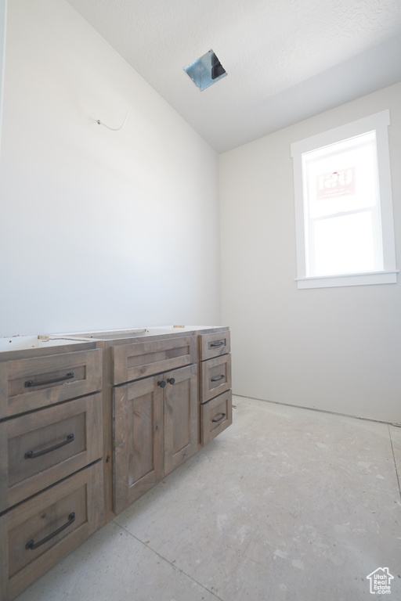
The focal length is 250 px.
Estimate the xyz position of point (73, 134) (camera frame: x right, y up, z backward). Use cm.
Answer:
(-75, 97, -149)

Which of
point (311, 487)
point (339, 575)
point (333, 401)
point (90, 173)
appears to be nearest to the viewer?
point (339, 575)

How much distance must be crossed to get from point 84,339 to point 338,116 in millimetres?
2849

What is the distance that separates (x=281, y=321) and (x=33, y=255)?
7.14 feet

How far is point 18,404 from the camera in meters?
0.74

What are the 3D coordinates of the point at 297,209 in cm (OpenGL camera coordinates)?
(96, 90, -252)

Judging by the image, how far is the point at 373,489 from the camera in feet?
4.26

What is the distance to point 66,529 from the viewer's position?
2.79 feet

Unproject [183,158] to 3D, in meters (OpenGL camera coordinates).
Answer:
(-0.16, 1.37, -2.45)

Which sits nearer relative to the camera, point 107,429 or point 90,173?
point 107,429

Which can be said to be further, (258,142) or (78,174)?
(258,142)

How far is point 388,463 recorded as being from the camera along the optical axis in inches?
59.8

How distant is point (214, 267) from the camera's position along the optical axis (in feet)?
9.55

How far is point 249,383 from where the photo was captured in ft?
9.03

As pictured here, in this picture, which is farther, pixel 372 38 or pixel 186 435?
pixel 372 38

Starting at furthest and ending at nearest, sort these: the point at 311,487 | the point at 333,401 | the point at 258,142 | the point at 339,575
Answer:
the point at 258,142 → the point at 333,401 → the point at 311,487 → the point at 339,575

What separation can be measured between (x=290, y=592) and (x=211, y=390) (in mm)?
921

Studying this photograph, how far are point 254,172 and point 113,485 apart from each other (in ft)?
9.67

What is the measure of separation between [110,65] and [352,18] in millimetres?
1611

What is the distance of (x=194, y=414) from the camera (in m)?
1.48

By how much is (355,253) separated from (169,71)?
2.18m

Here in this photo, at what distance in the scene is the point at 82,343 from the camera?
3.07 feet

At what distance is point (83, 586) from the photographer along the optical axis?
836mm
